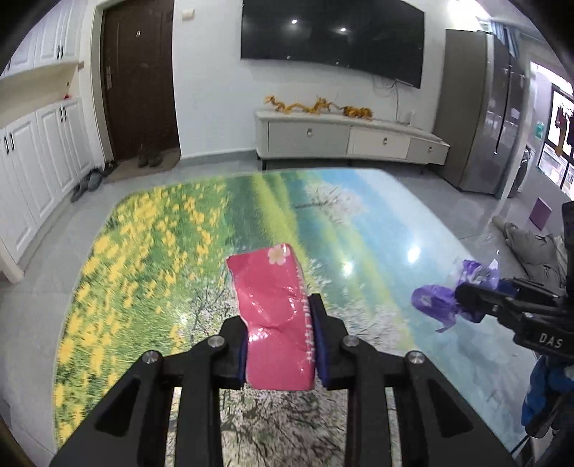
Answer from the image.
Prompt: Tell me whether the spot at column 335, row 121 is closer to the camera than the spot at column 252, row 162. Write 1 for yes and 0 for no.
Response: 1

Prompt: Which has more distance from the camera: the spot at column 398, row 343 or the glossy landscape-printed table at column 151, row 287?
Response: The glossy landscape-printed table at column 151, row 287.

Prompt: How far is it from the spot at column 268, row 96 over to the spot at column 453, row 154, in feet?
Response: 6.0 feet.

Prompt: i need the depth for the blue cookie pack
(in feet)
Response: I don't see a blue cookie pack.

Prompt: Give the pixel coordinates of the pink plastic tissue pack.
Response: column 273, row 305

